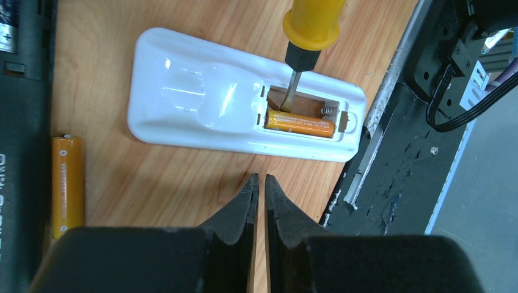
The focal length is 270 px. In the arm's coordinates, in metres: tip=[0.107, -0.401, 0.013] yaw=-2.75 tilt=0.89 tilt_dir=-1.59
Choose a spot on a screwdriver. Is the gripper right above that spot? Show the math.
Screwdriver: at (310, 21)
Going straight down, the gripper lands at: (257, 178)
Error right in the image ~ -0.018 m, after correcting for the viewing angle (in raw pixels, the point is right of the landing spot)
Error up in the image ~ 0.061 m
Image right, in the arm's axes = (cos(yaw), sin(yaw)) = (cos(-2.75), sin(-2.75)) = (-0.924, -0.382)
Image up, in the arm's axes = (-sin(yaw), cos(yaw)) = (0.382, -0.924)
Move = error right * image right + error up * image up = -0.018 * (-0.924, -0.382) + 0.061 * (0.382, -0.924) = (0.040, -0.049) m
New position = tip + move = (0.107, -0.401) + (0.040, -0.049) = (0.147, -0.450) m
Distance to move = sqrt(0.040**2 + (-0.049)**2) = 0.063 m
Lined up (within 0.02 m)? 0.063 >= 0.02, so no
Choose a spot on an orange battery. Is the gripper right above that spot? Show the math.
Orange battery: at (67, 144)
Going straight down, the gripper lands at: (257, 178)
Error right in the image ~ -0.088 m
Error up in the image ~ 0.022 m
Image right, in the arm's axes = (cos(yaw), sin(yaw)) = (cos(-2.75), sin(-2.75)) = (-0.924, -0.382)
Image up, in the arm's axes = (-sin(yaw), cos(yaw)) = (0.382, -0.924)
Move = error right * image right + error up * image up = -0.088 * (-0.924, -0.382) + 0.022 * (0.382, -0.924) = (0.090, 0.013) m
New position = tip + move = (0.107, -0.401) + (0.090, 0.013) = (0.197, -0.388) m
Distance to move = sqrt(0.090**2 + 0.013**2) = 0.091 m
Lined up (within 0.02 m)? 0.091 >= 0.02, so no
